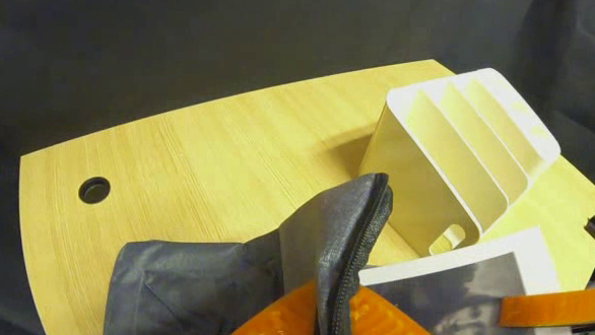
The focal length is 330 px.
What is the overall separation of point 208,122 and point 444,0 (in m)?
0.71

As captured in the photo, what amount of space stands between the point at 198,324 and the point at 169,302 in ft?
0.15

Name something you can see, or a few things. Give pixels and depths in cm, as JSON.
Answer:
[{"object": "schoolbag", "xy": [206, 290], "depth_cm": 35.9}]

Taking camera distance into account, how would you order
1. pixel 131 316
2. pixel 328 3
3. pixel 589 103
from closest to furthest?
pixel 131 316, pixel 328 3, pixel 589 103

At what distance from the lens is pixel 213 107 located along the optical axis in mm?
668

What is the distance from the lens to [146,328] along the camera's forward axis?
31.1cm

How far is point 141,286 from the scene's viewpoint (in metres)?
0.34

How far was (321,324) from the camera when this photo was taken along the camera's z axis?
0.329ft

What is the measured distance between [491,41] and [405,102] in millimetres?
889

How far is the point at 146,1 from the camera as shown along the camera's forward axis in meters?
0.40

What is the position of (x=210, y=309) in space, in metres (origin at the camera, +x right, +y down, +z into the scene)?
(-0.106, 0.189, 0.343)

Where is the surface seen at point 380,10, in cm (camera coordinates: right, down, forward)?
(18.5, -41.3, 65.6)

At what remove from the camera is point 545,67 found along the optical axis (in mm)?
927

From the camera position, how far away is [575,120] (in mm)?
896

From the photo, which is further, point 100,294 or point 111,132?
point 111,132

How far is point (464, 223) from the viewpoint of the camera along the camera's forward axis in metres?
0.38

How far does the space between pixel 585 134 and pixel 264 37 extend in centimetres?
120.6

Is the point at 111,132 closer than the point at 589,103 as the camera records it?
Yes
